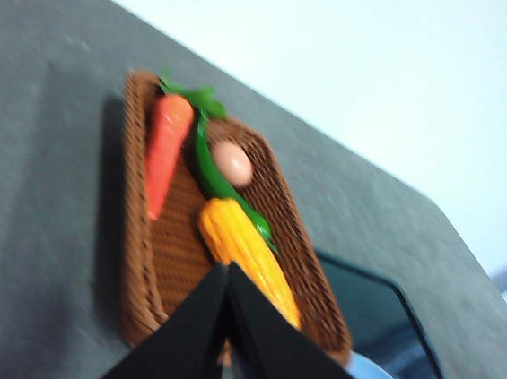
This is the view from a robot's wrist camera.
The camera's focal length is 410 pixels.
Tool tip moves 490 mm along its heading. Still short of the red-orange carrot @ (167, 151) afterwards?
Options: No | Yes
Answer:
No
How far should you strafe to line up with the red-orange carrot @ (167, 151)?
Options: 56 mm to the right | 56 mm to the left
Answer:
56 mm to the left
